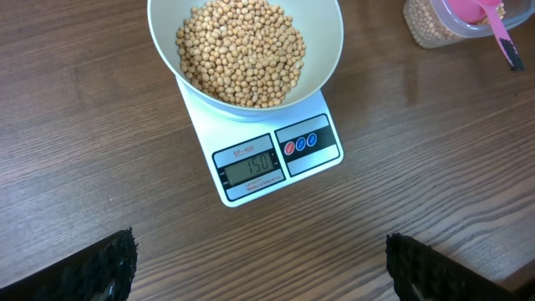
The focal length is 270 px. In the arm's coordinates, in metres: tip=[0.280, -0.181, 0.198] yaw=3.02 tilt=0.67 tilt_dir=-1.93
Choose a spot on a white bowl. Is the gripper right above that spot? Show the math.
White bowl: at (316, 13)
Going straight down, the gripper lands at: (232, 217)
Offset right in the image ≈ 0.073 m
Offset up in the image ≈ 0.204 m
Image right, in the arm's axes = (cos(yaw), sin(yaw)) = (cos(3.02), sin(3.02)) = (-0.993, 0.121)
Image up, in the arm's axes = (-sin(yaw), cos(yaw)) = (-0.121, -0.993)
Move = offset right × image right + offset up × image up = 0.073 × (-0.993, 0.121) + 0.204 × (-0.121, -0.993) = (-0.097, -0.194) m
Goal = tip + move = (0.280, -0.181) + (-0.097, -0.194) = (0.183, -0.375) m
Distance to move = √((-0.097)² + (-0.194)²) = 0.217 m
Lined up (within 0.02 m)? 0.217 ≥ 0.02, so no
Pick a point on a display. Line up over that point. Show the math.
Display: at (242, 171)
Going straight down, the gripper lands at: (232, 217)
Offset right in the image ≈ 0.009 m
Offset up in the image ≈ 0.049 m
Image right, in the arm's axes = (cos(yaw), sin(yaw)) = (cos(3.02), sin(3.02)) = (-0.993, 0.121)
Image up, in the arm's axes = (-sin(yaw), cos(yaw)) = (-0.121, -0.993)
Move = offset right × image right + offset up × image up = 0.009 × (-0.993, 0.121) + 0.049 × (-0.121, -0.993) = (-0.015, -0.048) m
Goal = tip + move = (0.280, -0.181) + (-0.015, -0.048) = (0.265, -0.229) m
Distance to move = √((-0.015)² + (-0.048)²) = 0.050 m
Lined up to begin with (within 0.02 m)? 0.050 ≥ 0.02, so no
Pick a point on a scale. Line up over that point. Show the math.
Scale: at (266, 153)
Going straight down, the gripper lands at: (232, 217)
Offset right in the image ≈ 0.034 m
Offset up in the image ≈ 0.070 m
Image right, in the arm's axes = (cos(yaw), sin(yaw)) = (cos(3.02), sin(3.02)) = (-0.993, 0.121)
Image up, in the arm's axes = (-sin(yaw), cos(yaw)) = (-0.121, -0.993)
Move = offset right × image right + offset up × image up = 0.034 × (-0.993, 0.121) + 0.070 × (-0.121, -0.993) = (-0.042, -0.065) m
Goal = tip + move = (0.280, -0.181) + (-0.042, -0.065) = (0.238, -0.246) m
Distance to move = √((-0.042)² + (-0.065)²) = 0.077 m
Lined up to begin with (within 0.02 m)? 0.077 ≥ 0.02, so no
